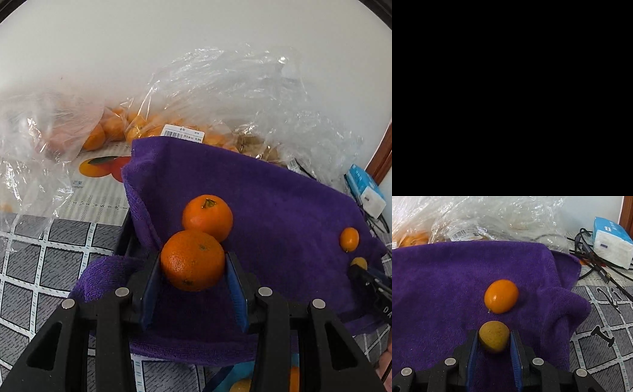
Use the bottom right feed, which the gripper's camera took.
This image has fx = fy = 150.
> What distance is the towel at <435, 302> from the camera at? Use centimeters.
15.5 cm.
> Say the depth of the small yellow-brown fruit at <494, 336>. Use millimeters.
Its depth is about 106 mm.
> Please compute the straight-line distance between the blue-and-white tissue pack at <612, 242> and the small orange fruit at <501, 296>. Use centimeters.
Approximately 23.9 cm.
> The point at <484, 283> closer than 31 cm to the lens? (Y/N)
Y
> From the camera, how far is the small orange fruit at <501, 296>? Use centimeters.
Close to 13.6 cm.
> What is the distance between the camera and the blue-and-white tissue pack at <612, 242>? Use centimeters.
That's 21.4 cm.
